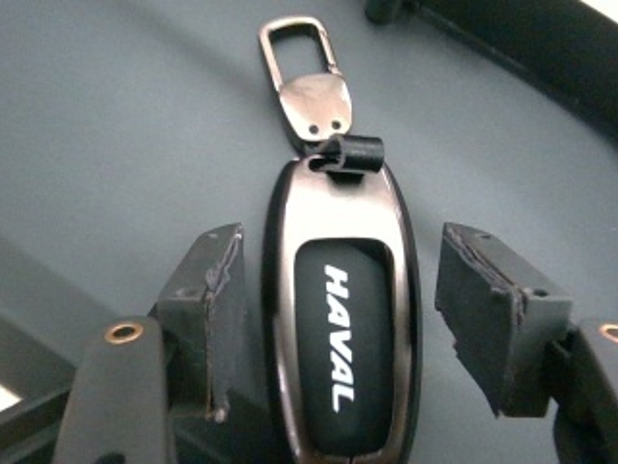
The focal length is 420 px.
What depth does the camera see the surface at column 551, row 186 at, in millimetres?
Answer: About 134 millimetres.
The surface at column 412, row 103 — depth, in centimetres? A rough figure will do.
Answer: About 14 centimetres.
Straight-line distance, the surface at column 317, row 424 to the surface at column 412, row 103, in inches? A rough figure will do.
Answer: About 4 inches.
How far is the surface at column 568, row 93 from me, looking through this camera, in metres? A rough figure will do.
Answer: About 0.14 metres.
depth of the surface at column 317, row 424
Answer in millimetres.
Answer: About 85 millimetres.
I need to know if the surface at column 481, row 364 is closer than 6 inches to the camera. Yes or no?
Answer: Yes.
